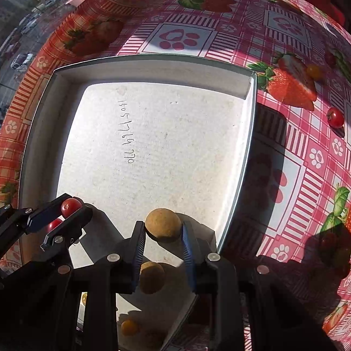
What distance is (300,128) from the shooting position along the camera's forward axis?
0.388ft

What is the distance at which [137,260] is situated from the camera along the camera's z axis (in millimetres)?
80

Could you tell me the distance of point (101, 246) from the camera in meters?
0.14

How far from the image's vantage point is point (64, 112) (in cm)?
15.5

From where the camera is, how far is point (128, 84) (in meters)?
0.14

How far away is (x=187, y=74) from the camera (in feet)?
0.39

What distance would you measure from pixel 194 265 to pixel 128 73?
16.3 centimetres

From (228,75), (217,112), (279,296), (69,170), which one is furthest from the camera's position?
(69,170)

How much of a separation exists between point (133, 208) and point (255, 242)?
0.354 feet

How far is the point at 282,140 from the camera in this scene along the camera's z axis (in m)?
0.12

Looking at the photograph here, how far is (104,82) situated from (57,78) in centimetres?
6.3

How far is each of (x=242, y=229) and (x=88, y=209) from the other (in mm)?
133

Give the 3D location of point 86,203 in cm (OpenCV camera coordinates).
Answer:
(-8.6, 2.7, 14.3)

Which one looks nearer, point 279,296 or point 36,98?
point 279,296

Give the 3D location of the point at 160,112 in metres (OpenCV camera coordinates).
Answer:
(-0.012, -0.054, 0.135)

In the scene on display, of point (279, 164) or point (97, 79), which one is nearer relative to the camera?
point (279, 164)

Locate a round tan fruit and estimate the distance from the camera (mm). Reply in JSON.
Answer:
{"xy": [163, 223], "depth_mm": 108}

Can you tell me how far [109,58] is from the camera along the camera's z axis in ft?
0.37
